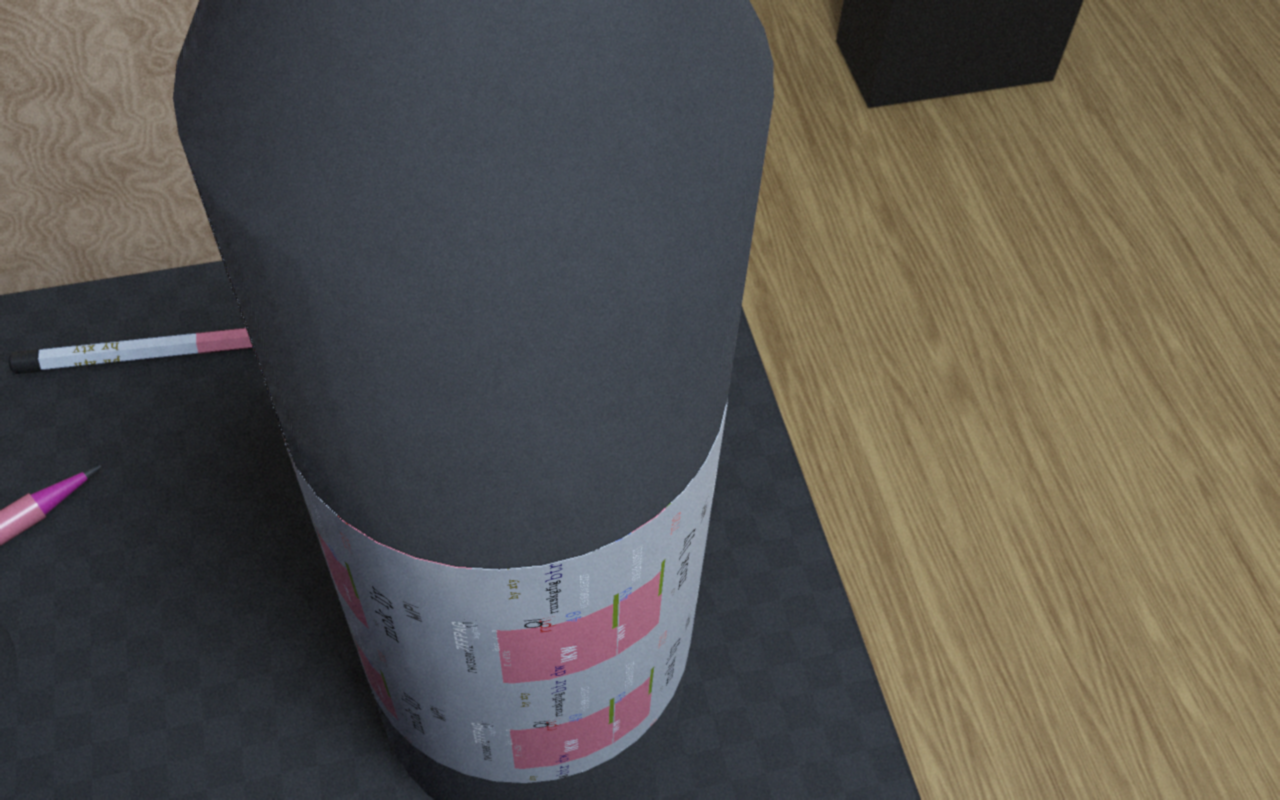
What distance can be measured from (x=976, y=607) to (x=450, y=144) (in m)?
1.086

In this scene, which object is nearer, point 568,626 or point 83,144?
point 568,626

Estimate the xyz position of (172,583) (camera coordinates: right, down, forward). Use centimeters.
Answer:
(-14.2, 5.6, 40.0)

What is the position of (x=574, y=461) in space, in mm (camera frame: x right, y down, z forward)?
(-10, 10, 210)

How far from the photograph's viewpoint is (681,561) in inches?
10.72

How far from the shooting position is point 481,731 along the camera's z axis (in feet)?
0.988

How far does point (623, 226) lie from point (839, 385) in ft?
3.784

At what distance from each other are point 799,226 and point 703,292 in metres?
1.253

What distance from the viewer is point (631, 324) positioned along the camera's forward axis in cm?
18.7

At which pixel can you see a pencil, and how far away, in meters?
(128,351), 0.441 meters

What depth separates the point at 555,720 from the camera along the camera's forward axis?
29.7cm

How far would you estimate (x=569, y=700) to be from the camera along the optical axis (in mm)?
290

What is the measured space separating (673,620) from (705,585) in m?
0.112

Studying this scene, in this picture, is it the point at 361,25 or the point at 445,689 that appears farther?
the point at 445,689

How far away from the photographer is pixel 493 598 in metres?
0.244

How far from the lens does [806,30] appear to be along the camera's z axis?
1.609 meters

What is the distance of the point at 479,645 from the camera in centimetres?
26.2

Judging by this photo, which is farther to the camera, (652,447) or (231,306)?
(231,306)
